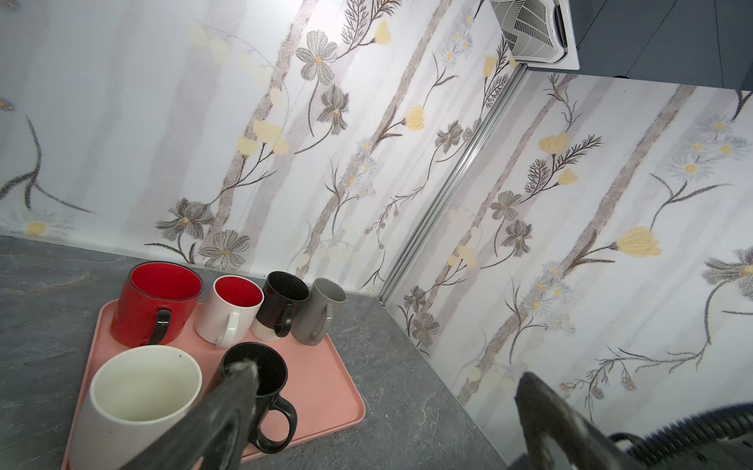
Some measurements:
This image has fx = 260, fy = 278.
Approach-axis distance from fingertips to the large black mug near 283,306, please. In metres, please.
roughly 0.315 metres
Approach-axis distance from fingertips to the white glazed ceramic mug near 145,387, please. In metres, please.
roughly 0.121 metres
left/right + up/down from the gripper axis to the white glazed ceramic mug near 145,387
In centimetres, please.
left: 25.1 centimetres, then down: 17.3 centimetres
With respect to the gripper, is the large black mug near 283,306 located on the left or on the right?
left
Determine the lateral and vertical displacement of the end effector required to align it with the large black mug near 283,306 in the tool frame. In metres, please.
left: 0.182 metres, then down: 0.242 metres
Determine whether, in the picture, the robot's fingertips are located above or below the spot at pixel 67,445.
above
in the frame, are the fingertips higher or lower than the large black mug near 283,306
lower
